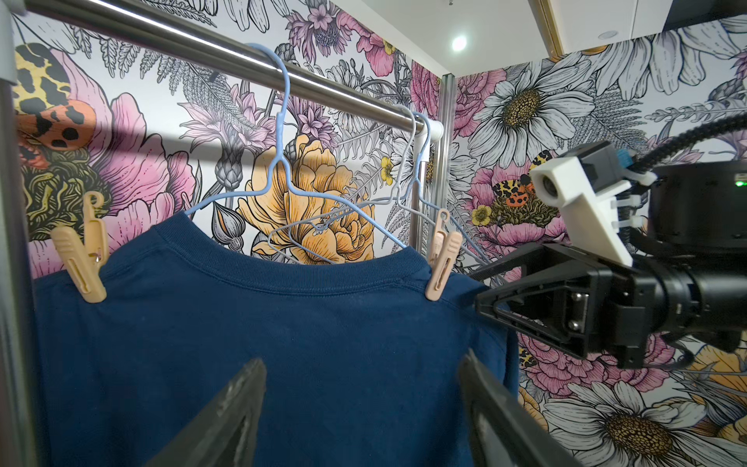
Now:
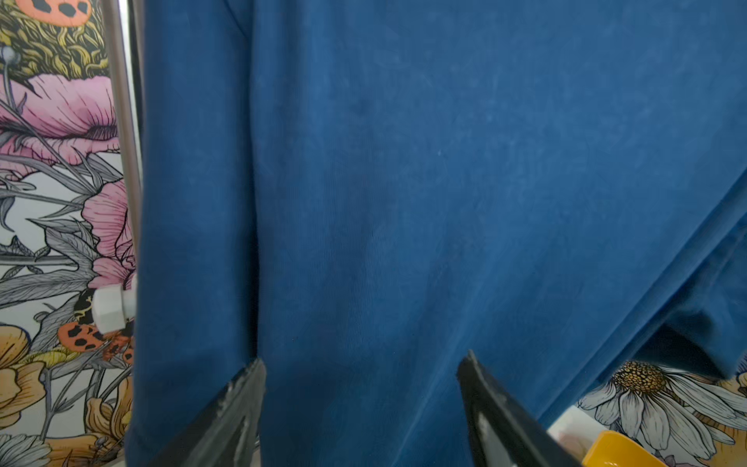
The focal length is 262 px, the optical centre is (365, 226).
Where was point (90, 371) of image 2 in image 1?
out of view
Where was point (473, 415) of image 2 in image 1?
on the gripper
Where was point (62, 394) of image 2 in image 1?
out of view
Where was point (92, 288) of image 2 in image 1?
out of view
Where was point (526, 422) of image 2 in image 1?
on the gripper
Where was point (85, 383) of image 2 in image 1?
out of view
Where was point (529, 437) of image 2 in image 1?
on the gripper
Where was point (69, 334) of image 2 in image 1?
out of view
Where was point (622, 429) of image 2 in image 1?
out of view
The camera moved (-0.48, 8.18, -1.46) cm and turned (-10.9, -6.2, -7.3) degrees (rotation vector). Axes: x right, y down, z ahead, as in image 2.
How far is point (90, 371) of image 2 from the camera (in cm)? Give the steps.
In image 1: out of view, so can't triangulate
Depth by eye ≈ 37.2 cm
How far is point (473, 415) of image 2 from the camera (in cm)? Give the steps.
In image 1: it moves with the camera, so can't triangulate
Depth by eye ≈ 8.8 cm
